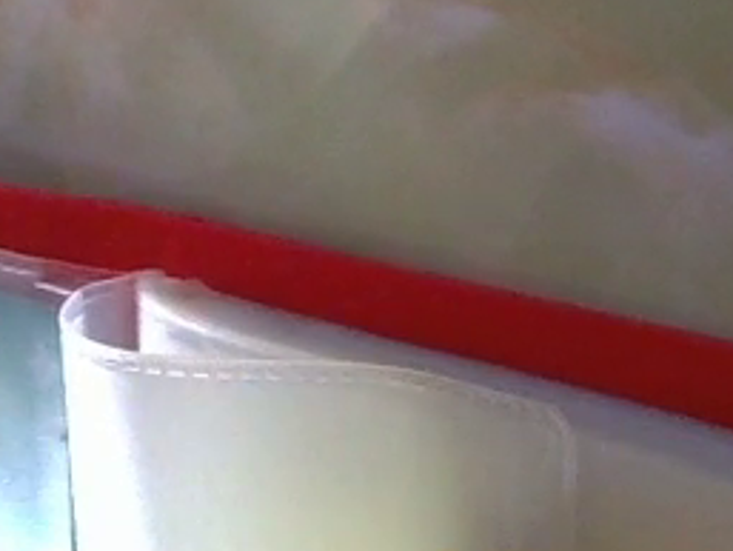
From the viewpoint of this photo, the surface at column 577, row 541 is 9 cm away.
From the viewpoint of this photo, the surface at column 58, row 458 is 13 cm away.
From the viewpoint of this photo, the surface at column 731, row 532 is 9 cm away.
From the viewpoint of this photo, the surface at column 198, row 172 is 11 cm away.
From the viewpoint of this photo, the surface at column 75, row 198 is 12 cm away.
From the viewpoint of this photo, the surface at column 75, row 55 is 12 cm away.
